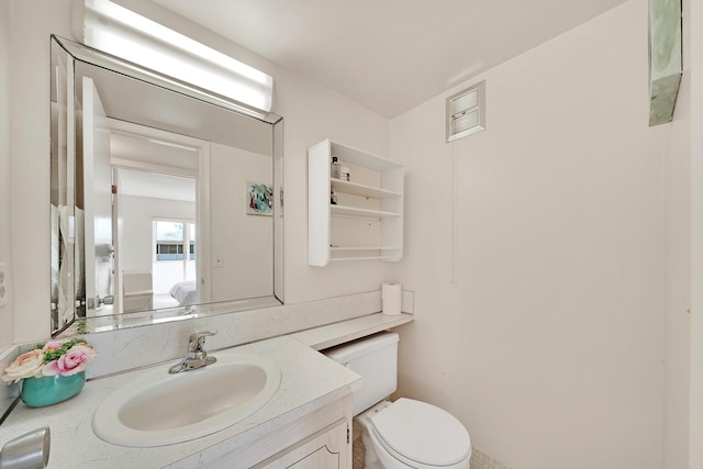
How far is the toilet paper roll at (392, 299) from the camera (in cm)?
178.4
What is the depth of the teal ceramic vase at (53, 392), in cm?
74.6
